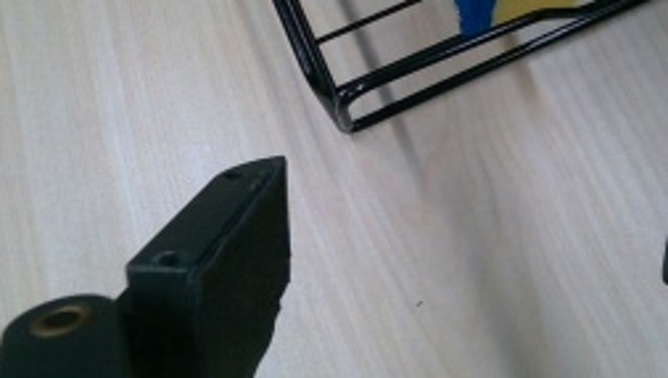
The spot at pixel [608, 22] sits eight inches from the camera.
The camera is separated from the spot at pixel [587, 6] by eight inches.
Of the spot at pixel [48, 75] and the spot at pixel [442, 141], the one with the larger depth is the spot at pixel [48, 75].
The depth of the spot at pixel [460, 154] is eight inches.
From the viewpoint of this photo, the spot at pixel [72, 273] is eight inches away.
